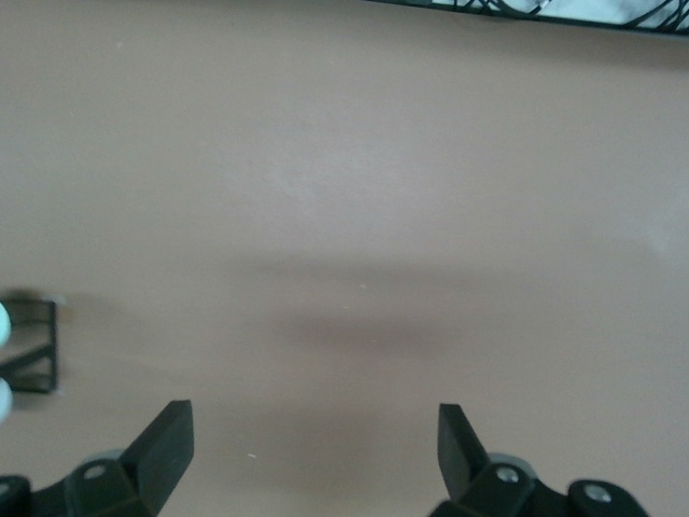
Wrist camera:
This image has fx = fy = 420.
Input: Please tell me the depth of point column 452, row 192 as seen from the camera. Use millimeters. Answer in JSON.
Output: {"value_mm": 563}
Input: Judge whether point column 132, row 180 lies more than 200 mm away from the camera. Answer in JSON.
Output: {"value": true}
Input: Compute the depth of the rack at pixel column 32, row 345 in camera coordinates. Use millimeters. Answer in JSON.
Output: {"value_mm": 582}
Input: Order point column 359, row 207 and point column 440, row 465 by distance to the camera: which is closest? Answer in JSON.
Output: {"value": "point column 440, row 465"}
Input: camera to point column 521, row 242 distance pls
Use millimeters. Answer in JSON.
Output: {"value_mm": 573}
